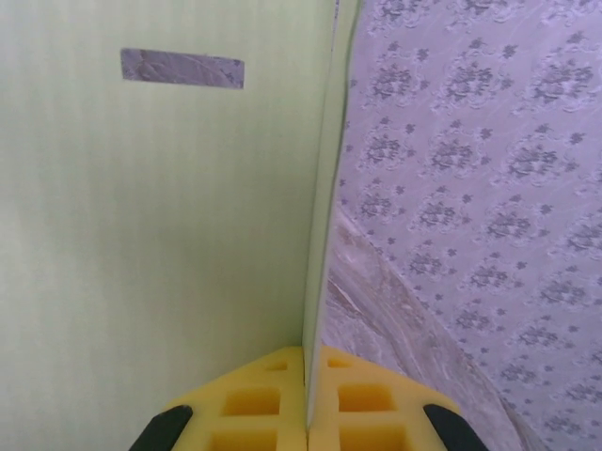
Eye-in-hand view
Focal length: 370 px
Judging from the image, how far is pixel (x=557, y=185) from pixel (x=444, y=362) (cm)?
28.0 cm
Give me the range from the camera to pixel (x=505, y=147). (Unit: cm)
42.1 cm
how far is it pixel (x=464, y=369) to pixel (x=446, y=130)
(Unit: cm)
35.4 cm
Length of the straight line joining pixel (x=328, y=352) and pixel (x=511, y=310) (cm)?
53.0 cm
